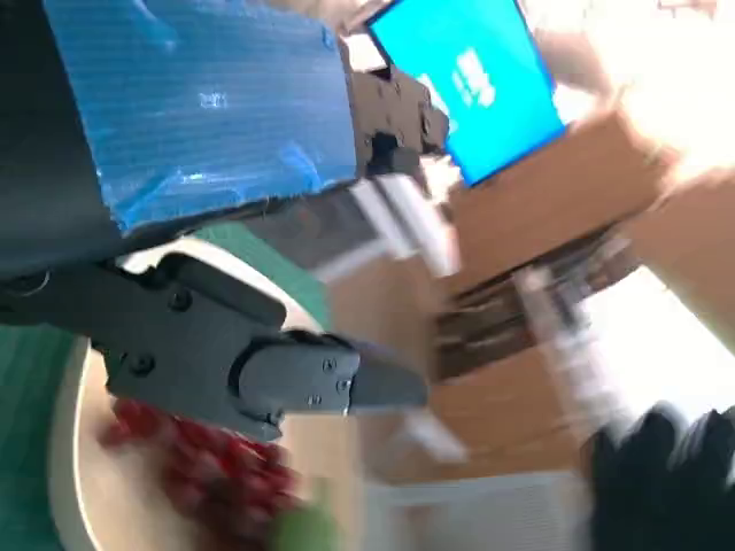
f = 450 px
<question>In terms of distance to the camera, which is greater: the surface at [320, 428] or the surface at [185, 489]? Answer in a sentence.</question>
<answer>Of the surface at [320, 428] and the surface at [185, 489], the more remote from the camera is the surface at [320, 428].</answer>
<question>i need the depth for the grapes at pixel [195, 464]
Give it in m. Roughly is fine. Answer in a sentence.</question>
<answer>The picture puts the grapes at pixel [195, 464] at a depth of 0.27 metres.</answer>
<question>Need depth of the surface at [44, 350] from the camera. Give it in m. Roughly is fine. Answer in a sentence.</question>
<answer>The camera is separated from the surface at [44, 350] by 0.26 metres.</answer>
<question>hey which is further back, the surface at [120, 519] or the surface at [262, 462]
Answer in a sentence.</question>
<answer>From the camera's viewpoint, the farther of the surface at [120, 519] and the surface at [262, 462] is the surface at [262, 462].</answer>
<question>How far off is the surface at [280, 472] from whoever took this picture, in m? Roughly is fine. Answer in a sentence.</question>
<answer>The estimated depth of the surface at [280, 472] from the camera is 0.31 metres.</answer>
